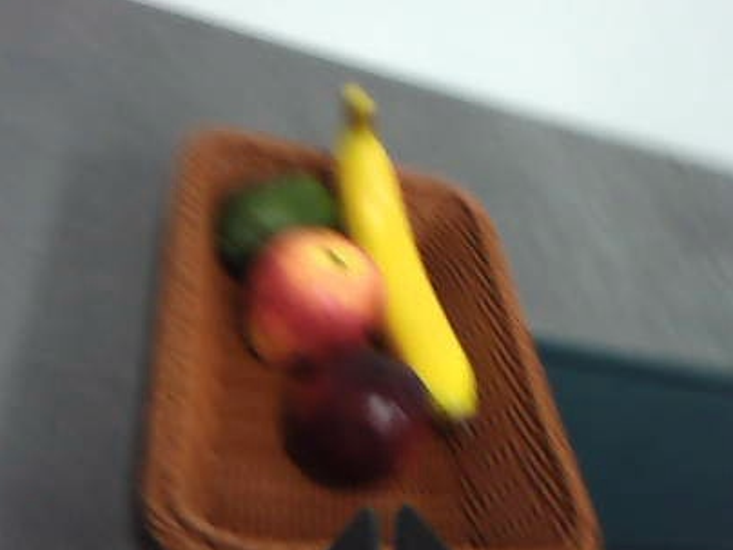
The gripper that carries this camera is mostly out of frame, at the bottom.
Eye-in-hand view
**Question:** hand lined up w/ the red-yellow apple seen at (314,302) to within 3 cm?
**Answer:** no

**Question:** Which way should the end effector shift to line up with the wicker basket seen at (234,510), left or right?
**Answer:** left

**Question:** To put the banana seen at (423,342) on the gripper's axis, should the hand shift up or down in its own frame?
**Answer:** down

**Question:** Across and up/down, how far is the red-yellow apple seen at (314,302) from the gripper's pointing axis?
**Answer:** left 4 cm and down 5 cm

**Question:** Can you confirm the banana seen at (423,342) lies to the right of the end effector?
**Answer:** yes

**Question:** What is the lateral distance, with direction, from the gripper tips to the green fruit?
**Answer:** left 6 cm

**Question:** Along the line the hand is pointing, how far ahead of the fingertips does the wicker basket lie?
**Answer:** 21 cm

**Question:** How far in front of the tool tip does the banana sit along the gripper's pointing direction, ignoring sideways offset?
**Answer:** 30 cm

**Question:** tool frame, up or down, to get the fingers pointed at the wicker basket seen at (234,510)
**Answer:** down

